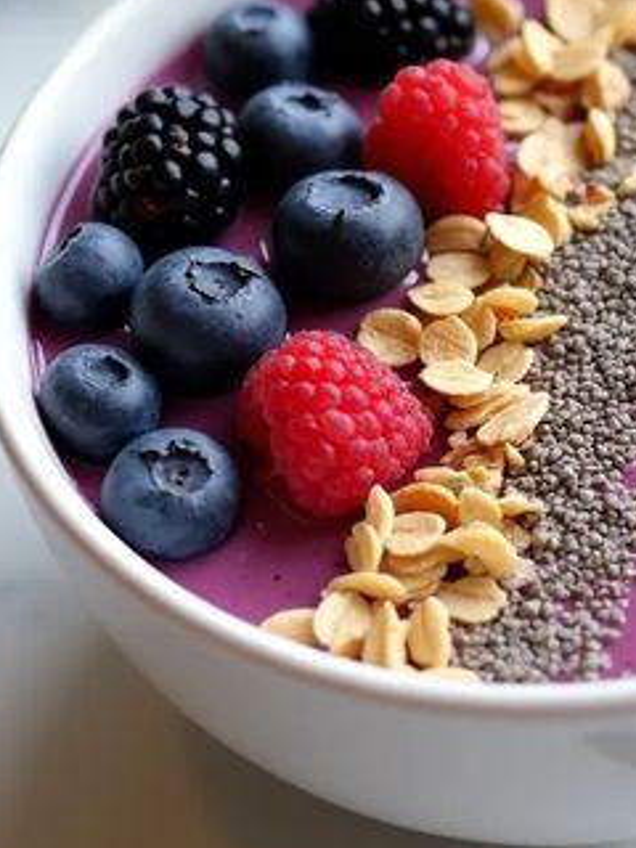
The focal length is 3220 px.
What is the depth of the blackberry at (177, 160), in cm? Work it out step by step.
Opposite edges: (165, 85), (165, 254)
Real size: about 2.1 cm
Size in pixels = 254 - 85 = 169 px
Distance from the camera = focal length * real size / size in pixels = 3220 * 2.1 / 169 = 40.0 cm
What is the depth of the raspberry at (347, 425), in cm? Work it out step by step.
Opposite edges: (283, 341), (394, 488)
Real size: about 2.2 cm
Size in pixels = sqrt((394 - 283)^2 + (488 - 341)^2) = 184 px
Distance from the camera = focal length * real size / size in pixels = 3220 * 2.2 / 184 = 38.5 cm
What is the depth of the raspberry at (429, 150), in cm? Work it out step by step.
Opposite edges: (437, 59), (436, 219)
Real size: about 2.0 cm
Size in pixels = sqrt((437 - 436)^2 + (219 - 59)^2) = 160 px
Distance from the camera = focal length * real size / size in pixels = 3220 * 2.0 / 160 = 40.2 cm
